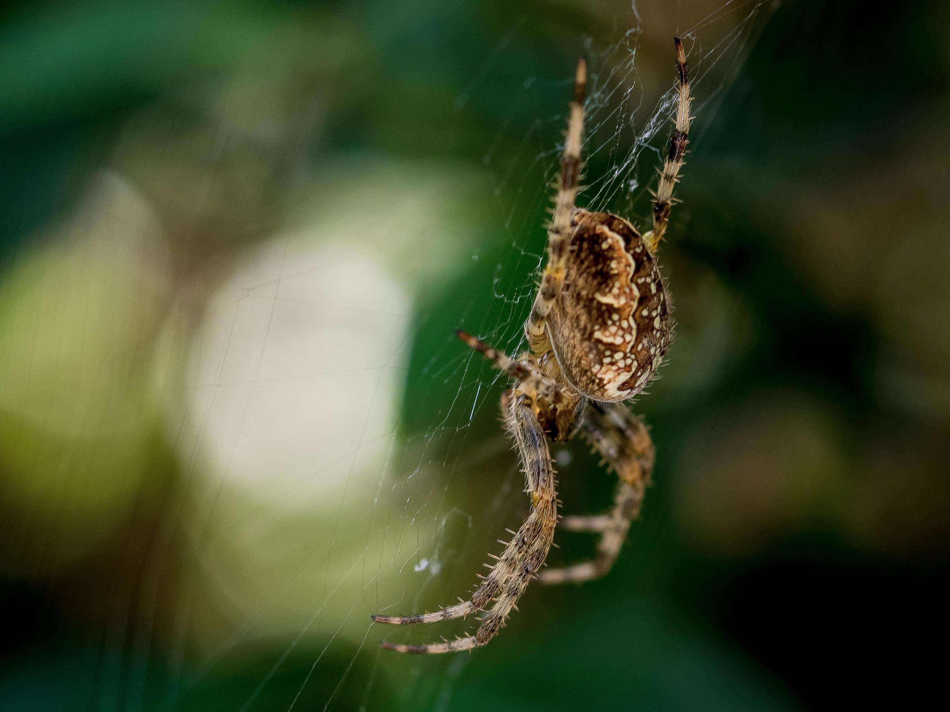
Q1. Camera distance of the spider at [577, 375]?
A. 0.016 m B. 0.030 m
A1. B.

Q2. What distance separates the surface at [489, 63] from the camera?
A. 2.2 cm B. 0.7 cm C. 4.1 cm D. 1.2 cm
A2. C.

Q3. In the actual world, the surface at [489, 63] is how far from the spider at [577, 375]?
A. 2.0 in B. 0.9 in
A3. B.

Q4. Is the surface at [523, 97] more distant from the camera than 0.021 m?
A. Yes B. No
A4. A.

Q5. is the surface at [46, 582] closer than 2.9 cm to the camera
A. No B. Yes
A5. A.

